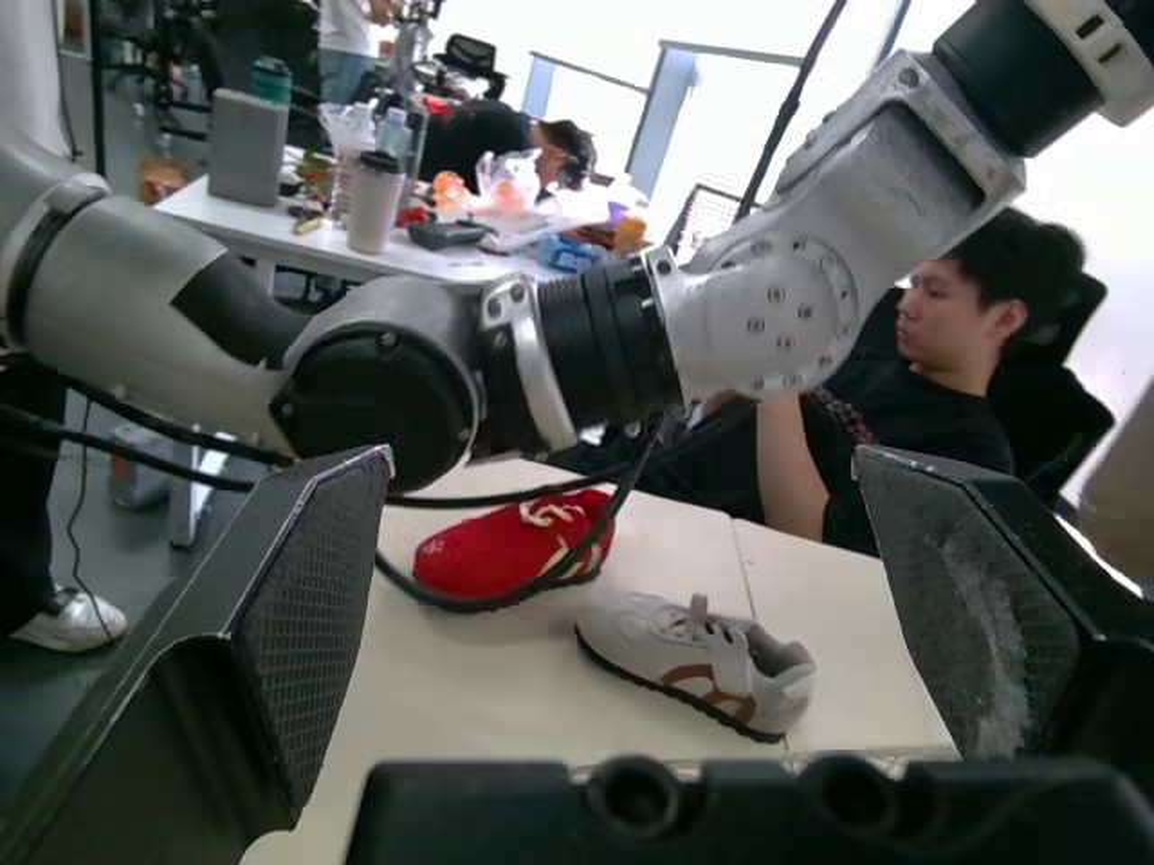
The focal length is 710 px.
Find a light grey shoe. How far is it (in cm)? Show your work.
Location: (718, 665)
Opposite edges: (590, 602), (807, 704)
Span in the image = sqrt((807 - 590)**2 + (704 - 602)**2) = 240 px
Actual span ~ 15.7 cm
Distance = focal length * actual span / span in the image = 710 * 15.7 / 240 = 46.4 cm
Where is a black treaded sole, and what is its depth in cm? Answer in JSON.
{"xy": [691, 701], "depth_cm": 46.9}
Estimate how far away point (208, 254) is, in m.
0.248
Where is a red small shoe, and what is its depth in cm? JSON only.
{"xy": [491, 554], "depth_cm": 50.1}
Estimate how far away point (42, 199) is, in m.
0.237
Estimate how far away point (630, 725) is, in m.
0.448
